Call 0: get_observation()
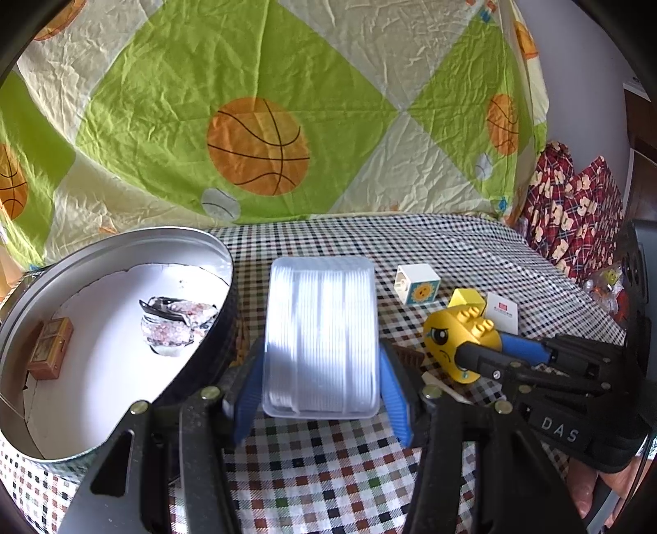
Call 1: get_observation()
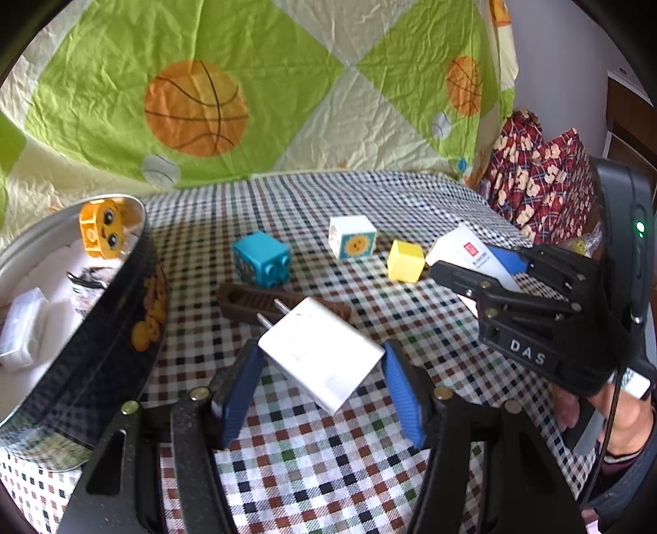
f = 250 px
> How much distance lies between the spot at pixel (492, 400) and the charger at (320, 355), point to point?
The distance separating the spot at pixel (492, 400) and the charger at (320, 355) is roughly 14.4cm.
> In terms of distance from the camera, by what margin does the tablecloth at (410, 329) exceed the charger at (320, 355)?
Along the optical axis, the tablecloth at (410, 329) is offset behind the charger at (320, 355) by 8.2cm.
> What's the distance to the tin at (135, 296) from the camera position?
Along the camera's viewing axis, the tin at (135, 296) is 11.8cm out.
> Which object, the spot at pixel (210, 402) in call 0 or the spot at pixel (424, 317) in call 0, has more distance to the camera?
Between the spot at pixel (210, 402) in call 0 and the spot at pixel (424, 317) in call 0, the one lying at greater depth is the spot at pixel (424, 317) in call 0.
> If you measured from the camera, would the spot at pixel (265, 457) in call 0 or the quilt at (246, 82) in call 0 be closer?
Of the spot at pixel (265, 457) in call 0 and the quilt at (246, 82) in call 0, nearest the camera position is the spot at pixel (265, 457) in call 0.
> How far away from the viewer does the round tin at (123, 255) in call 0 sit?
From the lens, the round tin at (123, 255) in call 0 is about 23.9cm away.
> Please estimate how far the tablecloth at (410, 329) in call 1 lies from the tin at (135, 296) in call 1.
The distance separating the tablecloth at (410, 329) in call 1 and the tin at (135, 296) in call 1 is roughly 19.6cm.
